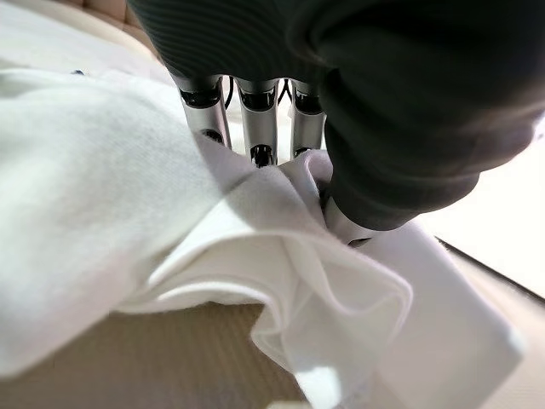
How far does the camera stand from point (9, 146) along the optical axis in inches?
3.55

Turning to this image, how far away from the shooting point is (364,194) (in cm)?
6.8

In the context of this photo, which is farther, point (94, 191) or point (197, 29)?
point (94, 191)

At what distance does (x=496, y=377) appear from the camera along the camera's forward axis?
13.4cm

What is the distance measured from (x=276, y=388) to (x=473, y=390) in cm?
10.7

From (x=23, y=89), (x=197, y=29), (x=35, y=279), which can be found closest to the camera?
(x=197, y=29)

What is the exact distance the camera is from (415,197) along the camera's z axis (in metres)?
0.064

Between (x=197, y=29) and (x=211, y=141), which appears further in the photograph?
(x=211, y=141)

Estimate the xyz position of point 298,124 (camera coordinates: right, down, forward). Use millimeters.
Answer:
(8, -36, 97)

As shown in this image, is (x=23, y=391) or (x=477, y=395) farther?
(x=477, y=395)

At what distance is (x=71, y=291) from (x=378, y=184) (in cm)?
9.4

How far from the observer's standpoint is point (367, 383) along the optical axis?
0.332 ft

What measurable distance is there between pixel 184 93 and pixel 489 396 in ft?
0.618

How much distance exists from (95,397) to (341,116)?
0.300 ft

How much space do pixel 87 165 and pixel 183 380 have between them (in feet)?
0.283

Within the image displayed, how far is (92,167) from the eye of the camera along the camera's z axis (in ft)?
0.294

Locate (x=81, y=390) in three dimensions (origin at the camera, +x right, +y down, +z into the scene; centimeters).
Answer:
(-5.1, 4.4, 6.8)

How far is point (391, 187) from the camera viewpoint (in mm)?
64

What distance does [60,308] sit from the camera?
0.080m

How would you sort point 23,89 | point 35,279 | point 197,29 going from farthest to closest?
point 23,89 > point 35,279 > point 197,29

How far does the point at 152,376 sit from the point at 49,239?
0.052 m

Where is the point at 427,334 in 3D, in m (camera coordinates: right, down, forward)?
(0.078, 0.058, 0.137)

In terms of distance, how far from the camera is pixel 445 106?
0.043 meters
